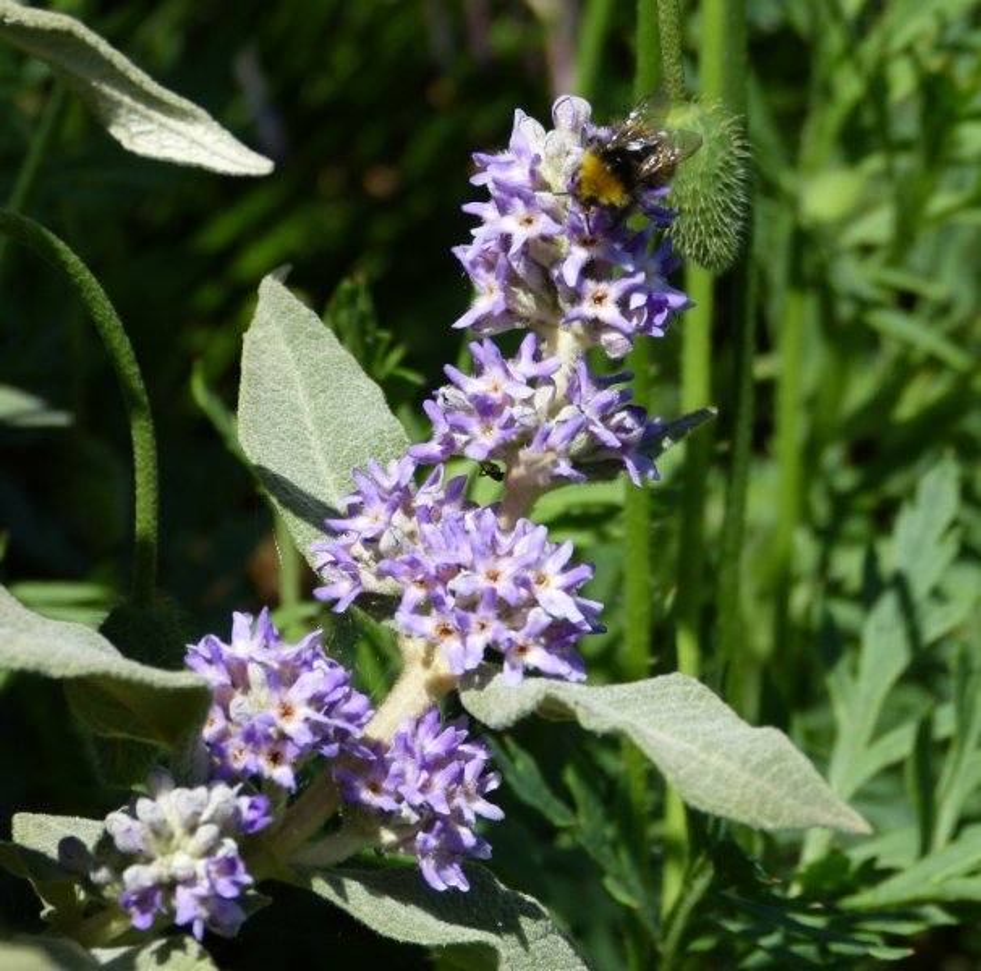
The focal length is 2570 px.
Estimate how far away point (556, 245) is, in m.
0.35
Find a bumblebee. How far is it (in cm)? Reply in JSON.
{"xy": [632, 156], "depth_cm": 34.9}
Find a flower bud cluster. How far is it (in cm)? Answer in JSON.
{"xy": [460, 575], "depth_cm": 32.8}
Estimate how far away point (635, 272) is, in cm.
34.6
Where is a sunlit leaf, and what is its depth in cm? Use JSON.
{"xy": [306, 413], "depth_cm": 36.8}
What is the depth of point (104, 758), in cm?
36.4
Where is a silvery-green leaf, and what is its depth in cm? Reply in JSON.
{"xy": [685, 746], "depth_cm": 31.1}
